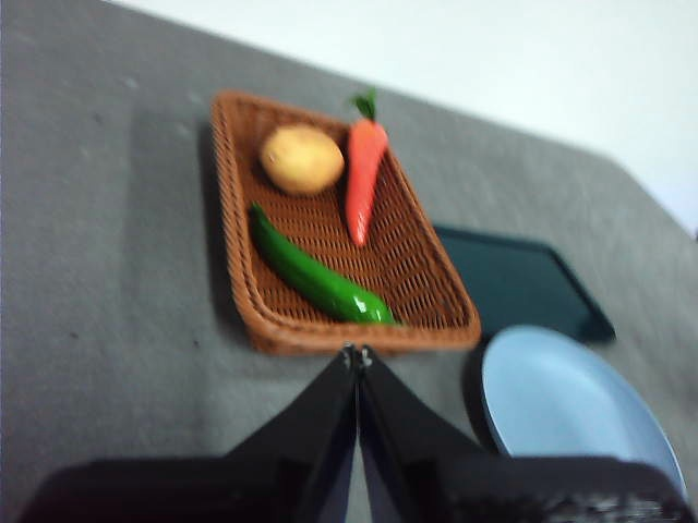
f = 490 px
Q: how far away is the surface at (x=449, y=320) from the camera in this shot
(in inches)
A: About 15.7 in
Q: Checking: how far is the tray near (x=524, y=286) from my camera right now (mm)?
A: About 576 mm
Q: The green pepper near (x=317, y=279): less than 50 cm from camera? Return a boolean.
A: True
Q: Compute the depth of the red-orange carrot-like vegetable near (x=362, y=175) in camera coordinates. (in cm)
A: About 49.0 cm
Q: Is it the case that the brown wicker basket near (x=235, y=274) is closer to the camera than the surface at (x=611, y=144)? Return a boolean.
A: True
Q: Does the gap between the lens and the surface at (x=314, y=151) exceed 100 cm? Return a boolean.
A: False
